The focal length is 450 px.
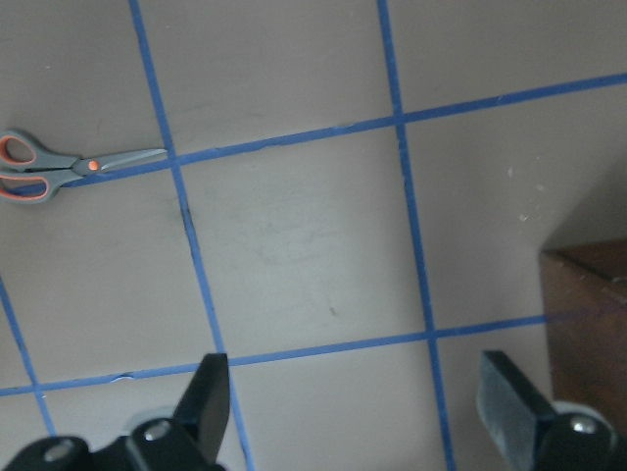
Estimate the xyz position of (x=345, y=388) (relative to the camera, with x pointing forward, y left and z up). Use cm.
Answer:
(51.4, -3.1, -17.4)

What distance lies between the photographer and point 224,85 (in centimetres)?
46.8

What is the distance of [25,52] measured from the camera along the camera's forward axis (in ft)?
1.573

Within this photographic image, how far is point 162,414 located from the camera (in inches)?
20.71

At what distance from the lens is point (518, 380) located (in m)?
0.127

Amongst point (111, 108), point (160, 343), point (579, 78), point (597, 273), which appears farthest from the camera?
point (160, 343)

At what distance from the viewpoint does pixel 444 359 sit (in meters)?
0.500

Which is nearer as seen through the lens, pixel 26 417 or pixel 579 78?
pixel 579 78

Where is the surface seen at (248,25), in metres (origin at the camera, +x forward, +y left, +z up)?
(0.457, 0.070, 0.211)

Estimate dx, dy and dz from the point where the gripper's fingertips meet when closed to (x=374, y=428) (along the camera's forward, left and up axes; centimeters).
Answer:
(36.0, -5.4, -16.4)

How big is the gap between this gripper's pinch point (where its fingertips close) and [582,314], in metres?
0.333

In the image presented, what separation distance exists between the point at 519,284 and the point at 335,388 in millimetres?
232

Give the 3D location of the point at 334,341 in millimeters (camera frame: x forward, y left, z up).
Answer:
(505, -19, -120)

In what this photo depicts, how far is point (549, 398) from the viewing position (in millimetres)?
499

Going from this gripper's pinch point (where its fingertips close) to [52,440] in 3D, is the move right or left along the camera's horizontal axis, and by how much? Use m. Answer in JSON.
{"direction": "left", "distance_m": 0.070}

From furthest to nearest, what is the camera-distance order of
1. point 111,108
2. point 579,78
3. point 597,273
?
point 111,108
point 579,78
point 597,273

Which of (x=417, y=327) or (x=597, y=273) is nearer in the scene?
(x=597, y=273)

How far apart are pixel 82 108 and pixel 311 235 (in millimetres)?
281

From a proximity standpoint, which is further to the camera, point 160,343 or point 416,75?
point 160,343

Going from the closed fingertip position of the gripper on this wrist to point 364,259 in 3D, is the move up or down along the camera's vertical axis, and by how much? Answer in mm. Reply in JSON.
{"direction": "up", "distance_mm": 31}

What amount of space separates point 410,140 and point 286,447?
0.377m

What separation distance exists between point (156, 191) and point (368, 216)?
0.231 m

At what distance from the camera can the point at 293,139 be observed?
46.9 cm

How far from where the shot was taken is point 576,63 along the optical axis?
440 millimetres

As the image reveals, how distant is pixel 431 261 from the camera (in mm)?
482

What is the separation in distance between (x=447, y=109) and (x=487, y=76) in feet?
0.163

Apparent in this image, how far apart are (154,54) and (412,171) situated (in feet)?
0.959
